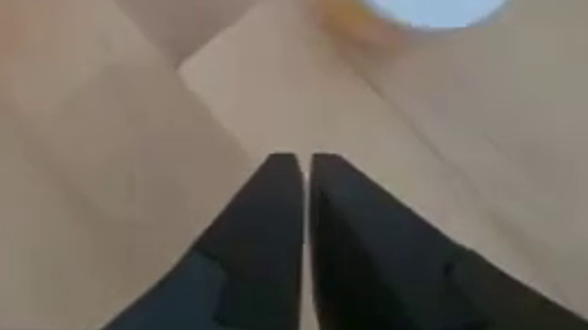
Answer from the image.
closest between the surface at (552, 231) and the surface at (254, 193):
The surface at (254, 193)
camera-to-surface at (550, 292) distance:
24.3 cm
the surface at (114, 204) camera depth:
23.4 cm
